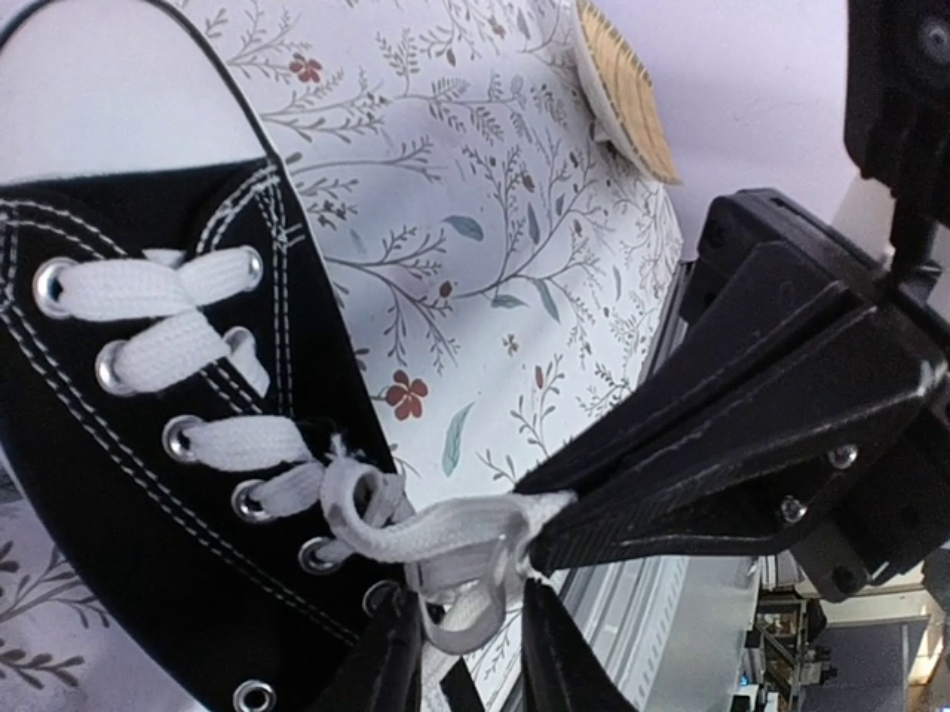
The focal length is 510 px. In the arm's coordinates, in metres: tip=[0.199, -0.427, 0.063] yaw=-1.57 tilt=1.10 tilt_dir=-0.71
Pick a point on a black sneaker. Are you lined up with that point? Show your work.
Black sneaker: at (180, 371)
Going straight down, the gripper lands at: (473, 605)
Error right in the picture ≈ -0.056 m
Error up in the picture ≈ 0.040 m
Picture right, in the arm's axes = (cos(yaw), sin(yaw)) = (cos(-1.57), sin(-1.57)) = (0.001, -1.000)
Picture up, in the arm's axes = (-sin(yaw), cos(yaw)) = (1.000, 0.001)
Move = error right * picture right + error up * picture up = -0.056 * (0.001, -1.000) + 0.040 * (1.000, 0.001) = (0.040, 0.056) m
Target = tip + move = (0.199, -0.427) + (0.040, 0.056) = (0.239, -0.371) m
Length of the move = sqrt(0.040^2 + 0.056^2) = 0.069 m
Lined up (within 0.02 m)? 0.069 >= 0.02, so no
